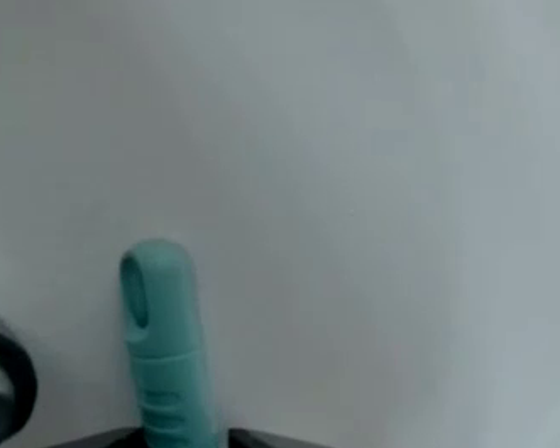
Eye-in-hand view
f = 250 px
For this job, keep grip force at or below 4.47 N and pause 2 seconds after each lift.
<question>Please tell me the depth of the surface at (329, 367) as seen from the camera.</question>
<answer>0.085 m</answer>
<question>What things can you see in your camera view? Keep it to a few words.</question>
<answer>Teal handle, dark rounded object, gripper tips, plain pale surface.</answer>
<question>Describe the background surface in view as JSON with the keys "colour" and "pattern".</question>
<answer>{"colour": "pale grey", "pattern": "plain"}</answer>
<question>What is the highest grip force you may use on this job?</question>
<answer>The highest grip force I may use is 4.47 N.</answer>
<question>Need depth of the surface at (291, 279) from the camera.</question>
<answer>0.079 m</answer>
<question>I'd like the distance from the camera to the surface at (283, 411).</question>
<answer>0.079 m</answer>
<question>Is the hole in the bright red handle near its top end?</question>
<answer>The handle with the hole near its top end is teal, not bright red.</answer>
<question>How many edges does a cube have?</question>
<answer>A cube has 12 edges.</answer>
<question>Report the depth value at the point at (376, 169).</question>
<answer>0.087 m</answer>
